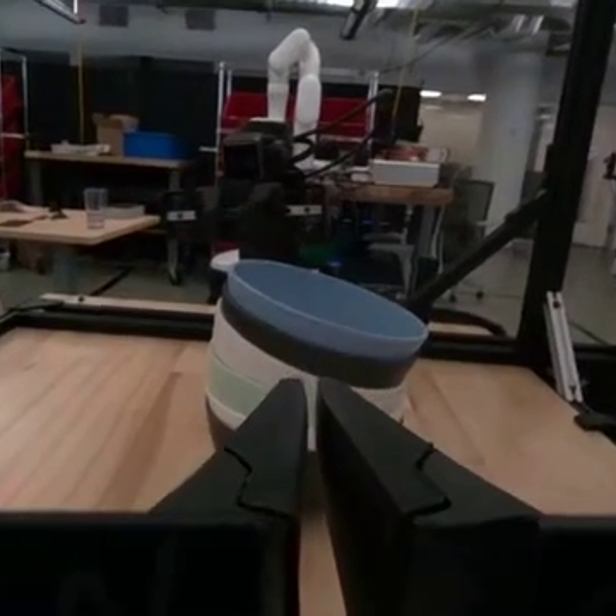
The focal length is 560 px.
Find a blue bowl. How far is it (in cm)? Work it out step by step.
Location: (324, 325)
Opposite edges: (229, 279), (422, 344)
Apparent size = √((422 − 229)² + (344 − 279)²) = 204 px
Real size ≈ 13.5 cm
Distance = focal length × real size / apparent size = 560 × 13.5 / 204 = 37.1 cm
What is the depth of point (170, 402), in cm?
58.4
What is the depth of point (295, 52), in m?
2.496
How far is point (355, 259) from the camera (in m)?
2.987
